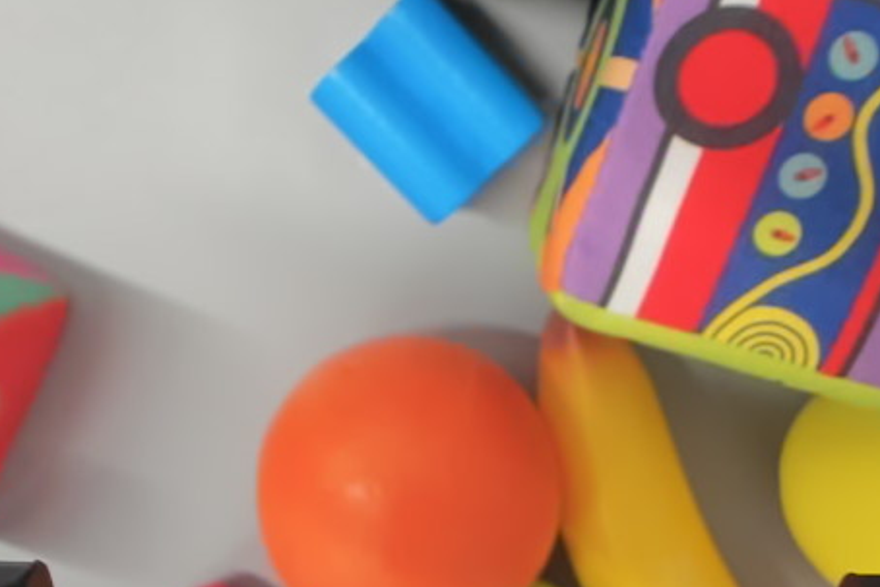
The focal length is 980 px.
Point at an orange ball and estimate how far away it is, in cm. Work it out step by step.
Pixel: (409, 483)
Edges: (258, 491), (561, 491)
Span in pixels = 561 - 258 = 303 px
Actual span ~ 6.8 cm
Depth = focal length * actual span / span in pixels = 980 * 6.8 / 303 = 22.0 cm
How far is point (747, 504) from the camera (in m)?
0.27
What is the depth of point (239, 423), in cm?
27.1
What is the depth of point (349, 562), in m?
0.20
